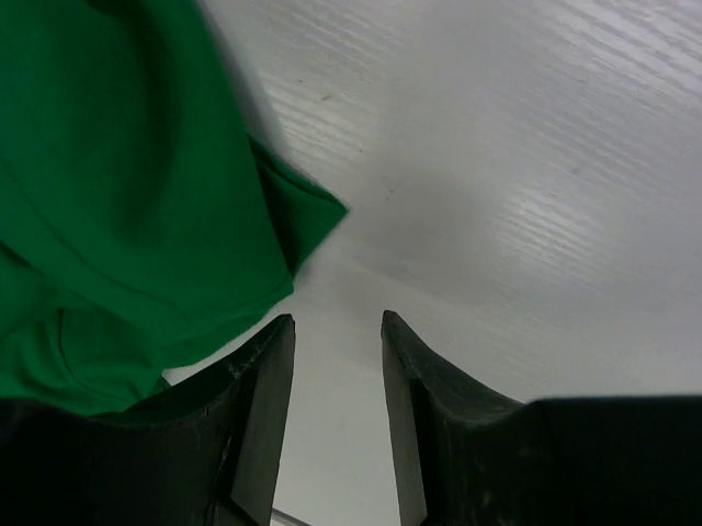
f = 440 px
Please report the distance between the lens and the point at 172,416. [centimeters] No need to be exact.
6
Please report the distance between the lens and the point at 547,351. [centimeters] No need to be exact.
18
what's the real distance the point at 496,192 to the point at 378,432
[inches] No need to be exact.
6
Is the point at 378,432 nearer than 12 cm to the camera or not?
No.
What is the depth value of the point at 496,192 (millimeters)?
148
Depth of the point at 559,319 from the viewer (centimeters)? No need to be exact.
17
